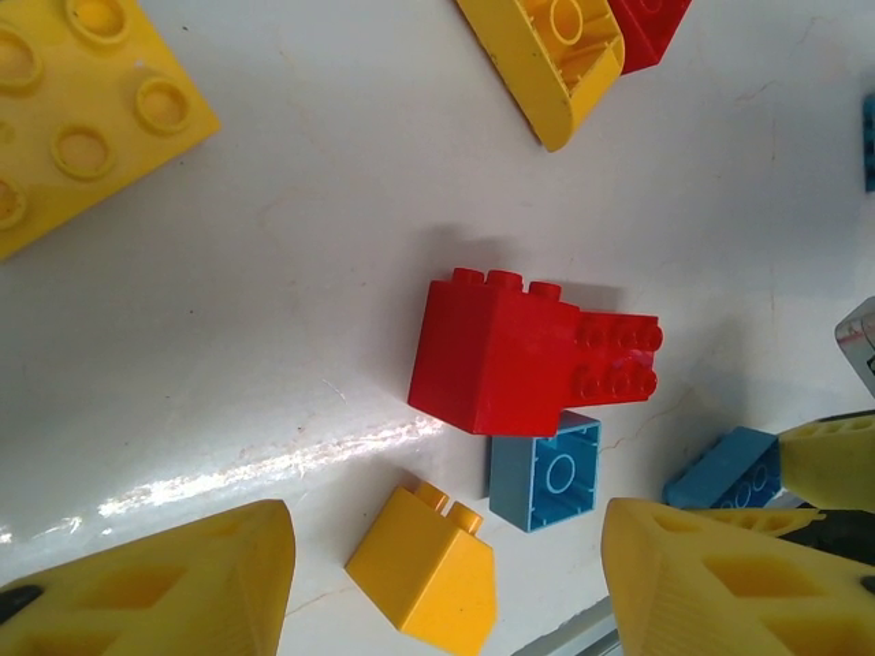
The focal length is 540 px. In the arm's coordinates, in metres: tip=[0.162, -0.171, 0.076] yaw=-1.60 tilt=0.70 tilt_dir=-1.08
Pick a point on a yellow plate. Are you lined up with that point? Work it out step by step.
Yellow plate: at (75, 103)
Spot straight below the gripper: (308, 436)
Error right in the image ≈ -0.046 m
Error up in the image ≈ 0.075 m
Image right, in the arm's axes = (cos(yaw), sin(yaw)) = (cos(-1.60), sin(-1.60)) = (-0.029, -1.000)
Image up, in the arm's axes = (-sin(yaw), cos(yaw)) = (1.000, -0.029)
Move = error right × image right + error up × image up = -0.046 × (-0.029, -1.000) + 0.075 × (1.000, -0.029) = (0.076, 0.044) m
Target = tip + move = (0.162, -0.171) + (0.076, 0.044) = (0.238, -0.127) m
Length of the move = √(0.076² + 0.044²) = 0.088 m
Lined up (within 0.02 m)? 0.088 ≥ 0.02, so no
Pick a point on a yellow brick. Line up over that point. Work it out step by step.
Yellow brick: at (558, 62)
Spot straight below the gripper: (308, 436)
Error right in the image ≈ 0.074 m
Error up in the image ≈ 0.103 m
Image right, in the arm's axes = (cos(yaw), sin(yaw)) = (cos(-1.60), sin(-1.60)) = (-0.029, -1.000)
Image up, in the arm's axes = (-sin(yaw), cos(yaw)) = (1.000, -0.029)
Move = error right × image right + error up × image up = 0.074 × (-0.029, -1.000) + 0.103 × (1.000, -0.029) = (0.101, -0.077) m
Target = tip + move = (0.162, -0.171) + (0.101, -0.077) = (0.263, -0.248) m
Length of the move = √(0.101² + (-0.077)²) = 0.127 m
Lined up to begin with (within 0.02 m)? 0.127 ≥ 0.02, so no
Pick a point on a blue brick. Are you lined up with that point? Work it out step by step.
Blue brick: at (725, 472)
Spot straight below the gripper: (308, 436)
Error right in the image ≈ 0.190 m
Error up in the image ≈ -0.052 m
Image right, in the arm's axes = (cos(yaw), sin(yaw)) = (cos(-1.60), sin(-1.60)) = (-0.029, -1.000)
Image up, in the arm's axes = (-sin(yaw), cos(yaw)) = (1.000, -0.029)
Move = error right × image right + error up × image up = 0.190 × (-0.029, -1.000) + (-0.052) × (1.000, -0.029) = (-0.058, -0.188) m
Target = tip + move = (0.162, -0.171) + (-0.058, -0.188) = (0.104, -0.359) m
Length of the move = √((-0.058)² + (-0.188)²) = 0.197 m
Lined up (within 0.02 m)? 0.197 ≥ 0.02, so no
